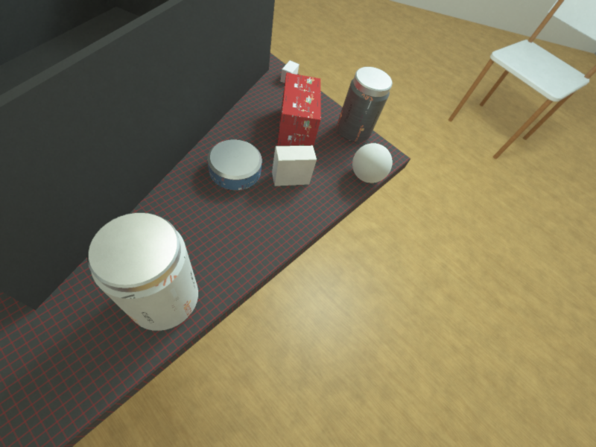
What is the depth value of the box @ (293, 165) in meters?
0.491 metres.
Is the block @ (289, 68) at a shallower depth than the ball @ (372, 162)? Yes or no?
No.
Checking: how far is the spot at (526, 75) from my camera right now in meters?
1.682 metres.
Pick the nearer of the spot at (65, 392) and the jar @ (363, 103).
The spot at (65, 392).
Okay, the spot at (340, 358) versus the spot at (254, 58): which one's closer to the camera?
The spot at (254, 58).
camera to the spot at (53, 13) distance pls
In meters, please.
0.613 metres.
